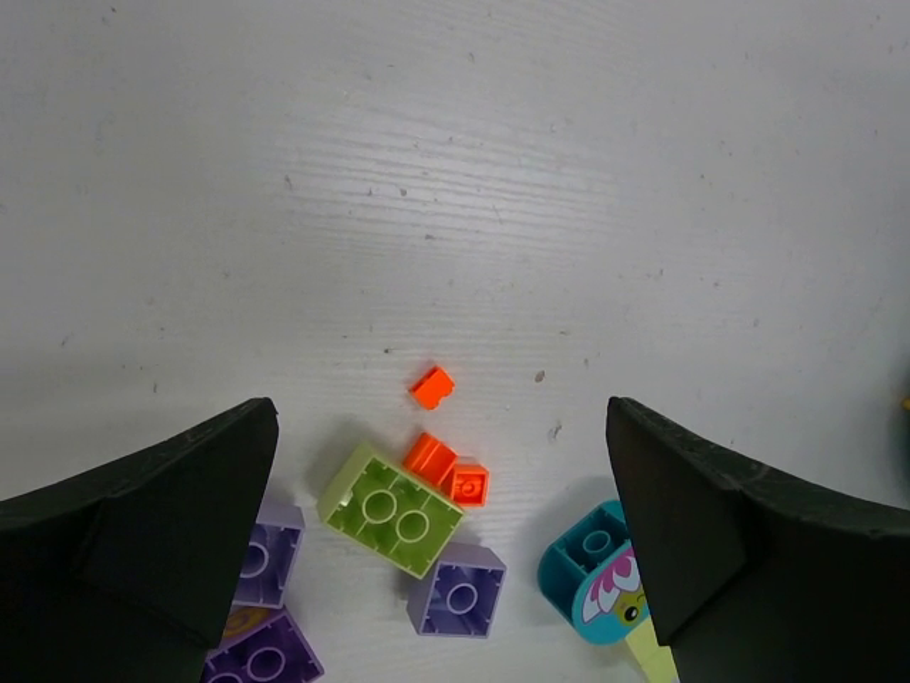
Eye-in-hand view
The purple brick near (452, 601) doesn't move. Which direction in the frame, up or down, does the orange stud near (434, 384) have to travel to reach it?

down

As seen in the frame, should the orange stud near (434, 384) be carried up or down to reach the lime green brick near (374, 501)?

down

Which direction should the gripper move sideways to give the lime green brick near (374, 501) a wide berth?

right

